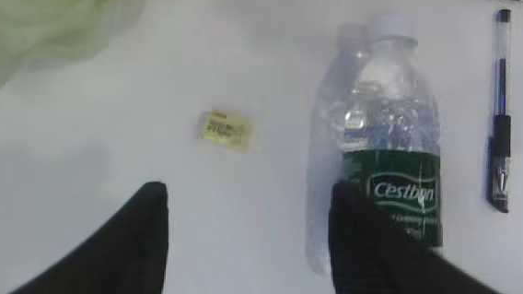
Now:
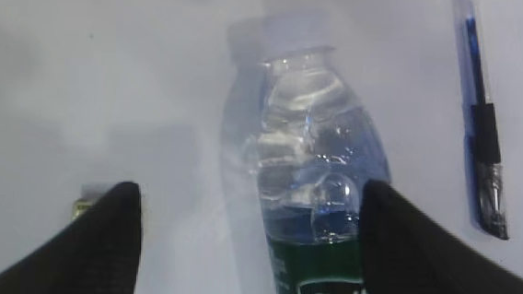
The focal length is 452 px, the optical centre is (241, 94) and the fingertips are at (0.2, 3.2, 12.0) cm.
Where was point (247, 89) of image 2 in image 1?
[342, 69]
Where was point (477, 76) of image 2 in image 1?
[501, 96]
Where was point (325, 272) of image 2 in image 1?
[392, 169]
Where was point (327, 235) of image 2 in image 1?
[398, 146]
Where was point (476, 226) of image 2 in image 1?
[484, 201]
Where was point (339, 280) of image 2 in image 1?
[400, 175]
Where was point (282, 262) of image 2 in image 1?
[359, 164]
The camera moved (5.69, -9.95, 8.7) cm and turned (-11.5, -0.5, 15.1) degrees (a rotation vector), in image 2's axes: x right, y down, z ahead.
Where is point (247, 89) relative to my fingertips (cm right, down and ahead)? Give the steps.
In image 1: (342, 69)
Lens distortion: small
With the camera's turn undone = (342, 69) rotated by (11.5, 0.5, -15.1) degrees = (327, -51)
Disparity in y = -51 - 89 = -140 px
Pixels from centre = -51 - 94 = -145 px
Depth = (focal length * move down - pixels from centre * move ahead) / disparity = (452 * (-9.95) - (-145) * 8.7) / (-140) = (-4497.4 - (-1261.5)) / (-140) = -3235.9 / (-140) = 23.1 cm
Right of the camera = (x - centre x) * depth / focal length = (247 - 241) * 23.1 / 452 = 0.3 cm
Down from the camera = (y - centre y) * depth / focal length = (89 - 94) * 23.1 / 452 = -0.3 cm
Offset = (right, down, depth) - fingertips = (0.3, -0.3, 23.1) - (0.2, 3.2, 12.0) = (0.1, -3.5, 11.1) cm
Between the fingers? no
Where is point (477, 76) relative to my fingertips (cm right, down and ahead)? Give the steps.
In image 1: (501, 96)
Lens distortion: small
With the camera's turn undone = (501, 96) rotated by (11.5, 0.5, -15.1) degrees = (495, -67)
Disparity in y = -67 - 76 = -143 px
Pixels from centre = -67 - 94 = -161 px
Depth = (focal length * move down - pixels from centre * move ahead) / disparity = (452 * (-9.95) - (-161) * 8.7) / (-143) = (-4497.4 - (-1400.7)) / (-143) = -3096.7 / (-143) = 21.7 cm
Right of the camera = (x - centre x) * depth / focal length = (477 - 241) * 21.7 / 452 = 11.3 cm
Down from the camera = (y - centre y) * depth / focal length = (76 - 94) * 21.7 / 452 = -0.9 cm
Offset = (right, down, depth) - fingertips = (11.3, -0.9, 21.7) - (0.2, 3.2, 12.0) = (11.1, -4.1, 9.7) cm
Between the fingers? no
